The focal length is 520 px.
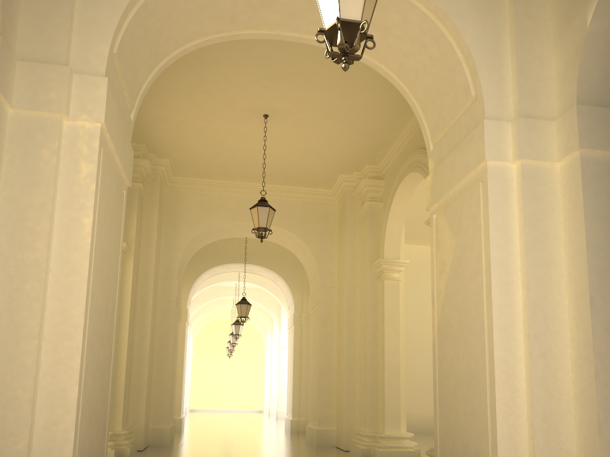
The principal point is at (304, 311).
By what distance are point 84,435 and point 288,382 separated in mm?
14345

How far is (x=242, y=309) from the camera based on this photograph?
15784 mm

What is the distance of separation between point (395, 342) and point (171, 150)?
6.53 m

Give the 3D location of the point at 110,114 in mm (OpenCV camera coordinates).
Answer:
(-1760, -1785, 4720)

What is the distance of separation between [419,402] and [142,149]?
1209cm

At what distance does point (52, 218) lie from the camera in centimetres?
429

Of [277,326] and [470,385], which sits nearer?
[470,385]

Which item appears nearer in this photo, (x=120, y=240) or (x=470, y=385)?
(x=470, y=385)

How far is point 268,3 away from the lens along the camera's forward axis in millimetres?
5846

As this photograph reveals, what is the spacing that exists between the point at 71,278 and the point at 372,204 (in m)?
8.83

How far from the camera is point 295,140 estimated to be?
1105cm

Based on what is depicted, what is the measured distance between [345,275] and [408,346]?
21.7 ft

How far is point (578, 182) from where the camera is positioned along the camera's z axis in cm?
482

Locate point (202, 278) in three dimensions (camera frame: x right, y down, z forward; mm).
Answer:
(-3584, -1147, 18193)

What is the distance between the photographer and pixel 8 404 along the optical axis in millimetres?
3978

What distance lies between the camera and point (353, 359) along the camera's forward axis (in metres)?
12.3

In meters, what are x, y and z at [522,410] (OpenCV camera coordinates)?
(1.99, 0.90, 4.77)

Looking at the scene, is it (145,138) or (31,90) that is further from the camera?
(145,138)

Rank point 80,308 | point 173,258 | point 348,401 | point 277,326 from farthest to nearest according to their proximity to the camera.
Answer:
point 277,326, point 173,258, point 348,401, point 80,308

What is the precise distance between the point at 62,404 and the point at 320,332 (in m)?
9.44

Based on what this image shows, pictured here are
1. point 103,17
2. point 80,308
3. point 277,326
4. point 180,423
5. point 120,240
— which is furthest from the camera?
point 277,326

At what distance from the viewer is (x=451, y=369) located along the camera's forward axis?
18.6 ft

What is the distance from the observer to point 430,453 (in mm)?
7723
